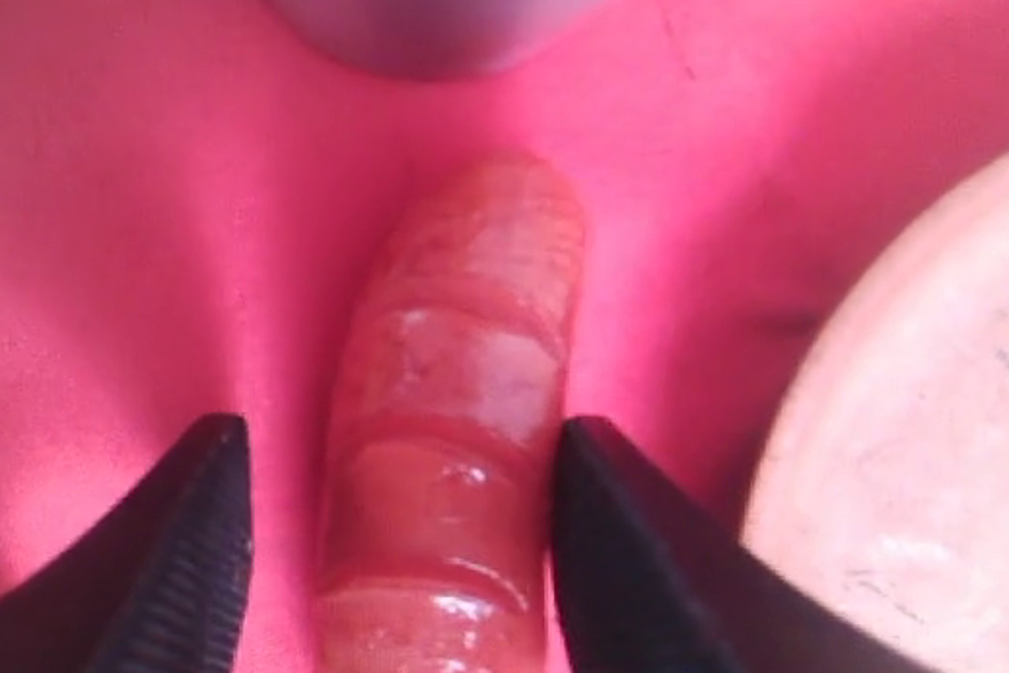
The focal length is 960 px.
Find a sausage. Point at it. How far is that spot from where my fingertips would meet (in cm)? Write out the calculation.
Where the fingertips would meet: pixel (394, 473), depth ≈ 12.0 cm
Sausage: pixel (452, 374), depth ≈ 11.0 cm
Forward = object depth - fingertip depth = 11.0 - 12.0 = -1.0 cm
Right of the fingertips ≈ 0.7 cm
Down from the fingertips ≈ -1.4 cm
Total distance = √(forward² + right² + down²) = √((-1.0)² + 0.7² + (-1.4)²) = 1.9 cm
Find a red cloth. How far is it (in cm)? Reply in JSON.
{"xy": [94, 228], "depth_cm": 13.3}
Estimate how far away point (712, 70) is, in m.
0.139
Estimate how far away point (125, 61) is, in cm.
13.5
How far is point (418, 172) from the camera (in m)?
0.136
